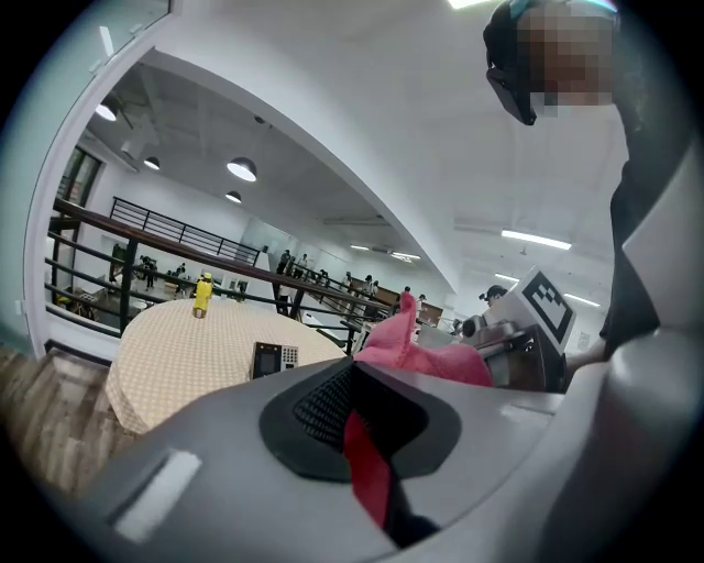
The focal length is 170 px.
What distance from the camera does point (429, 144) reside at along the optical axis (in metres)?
2.314

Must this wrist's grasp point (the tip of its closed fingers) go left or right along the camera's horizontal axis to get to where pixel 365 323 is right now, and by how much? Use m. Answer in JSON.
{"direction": "right", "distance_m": 0.162}

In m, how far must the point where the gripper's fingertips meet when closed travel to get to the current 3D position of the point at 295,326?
1.112

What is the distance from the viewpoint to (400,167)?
7.510ft

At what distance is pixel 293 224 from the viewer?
7035 mm

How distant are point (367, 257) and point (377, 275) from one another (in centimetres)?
111.2

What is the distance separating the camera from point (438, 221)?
144.83 inches

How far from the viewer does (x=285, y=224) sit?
6827 mm

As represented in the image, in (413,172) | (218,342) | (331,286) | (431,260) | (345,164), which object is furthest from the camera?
(331,286)

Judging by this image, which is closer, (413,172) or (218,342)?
(218,342)

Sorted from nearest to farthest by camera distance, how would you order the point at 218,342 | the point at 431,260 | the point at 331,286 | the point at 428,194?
the point at 218,342 → the point at 428,194 → the point at 431,260 → the point at 331,286

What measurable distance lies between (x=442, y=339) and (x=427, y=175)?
3.015m

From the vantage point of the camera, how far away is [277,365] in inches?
22.22

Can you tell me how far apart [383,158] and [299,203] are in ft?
19.622

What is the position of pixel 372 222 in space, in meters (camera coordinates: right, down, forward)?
(0.763, -2.165, 6.172)

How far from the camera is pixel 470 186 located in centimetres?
284.0

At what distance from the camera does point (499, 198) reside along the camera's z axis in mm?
2681

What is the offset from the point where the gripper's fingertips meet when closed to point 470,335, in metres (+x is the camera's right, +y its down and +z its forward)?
(0.117, 0.008, 0.040)

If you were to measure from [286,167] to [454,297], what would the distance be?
7.996 meters

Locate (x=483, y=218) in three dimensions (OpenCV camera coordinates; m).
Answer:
(3.453, -1.602, 3.576)

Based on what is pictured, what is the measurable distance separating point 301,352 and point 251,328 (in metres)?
0.326

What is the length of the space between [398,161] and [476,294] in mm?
6342

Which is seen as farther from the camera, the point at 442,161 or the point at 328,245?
the point at 328,245

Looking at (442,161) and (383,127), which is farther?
(442,161)

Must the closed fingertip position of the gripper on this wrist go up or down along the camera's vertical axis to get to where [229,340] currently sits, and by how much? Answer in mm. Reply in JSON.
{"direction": "down", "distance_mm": 238}

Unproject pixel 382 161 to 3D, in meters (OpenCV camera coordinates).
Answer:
(0.409, -1.625, 1.990)

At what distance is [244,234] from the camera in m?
6.319
